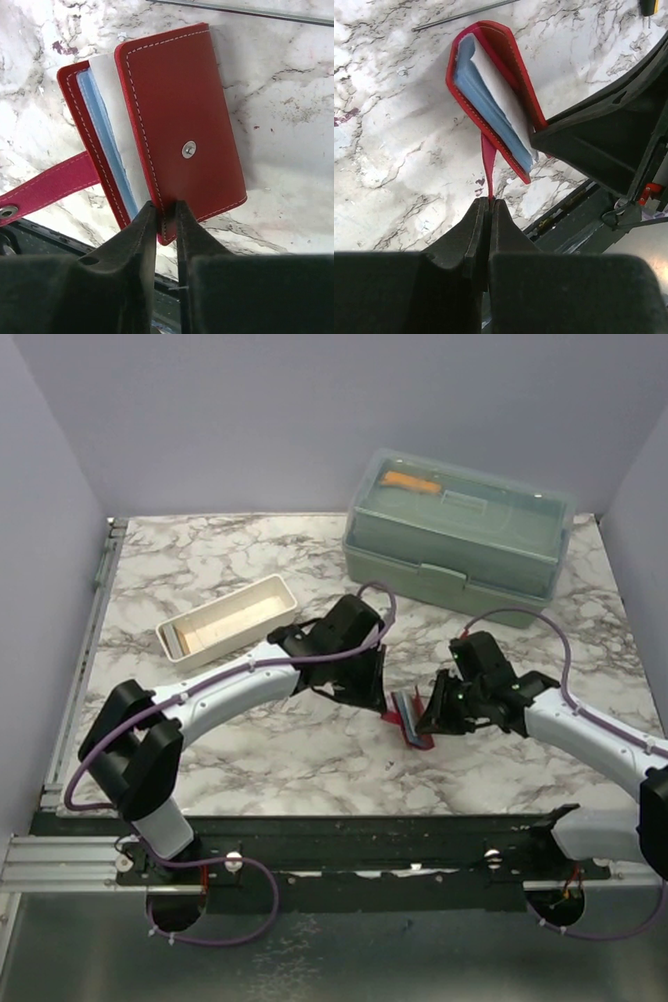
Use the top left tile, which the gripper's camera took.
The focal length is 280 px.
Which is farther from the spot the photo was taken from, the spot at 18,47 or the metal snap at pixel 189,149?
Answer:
The spot at 18,47.
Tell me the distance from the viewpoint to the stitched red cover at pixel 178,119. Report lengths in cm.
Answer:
Approximately 13.2 centimeters.
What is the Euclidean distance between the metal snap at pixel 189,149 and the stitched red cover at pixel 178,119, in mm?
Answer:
Approximately 17 millimeters.
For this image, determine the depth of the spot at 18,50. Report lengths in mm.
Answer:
Approximately 233 millimeters.
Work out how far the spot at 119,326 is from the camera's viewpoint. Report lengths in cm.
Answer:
Approximately 6.3 centimeters.
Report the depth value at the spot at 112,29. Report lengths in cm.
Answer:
Approximately 18.0 centimeters.
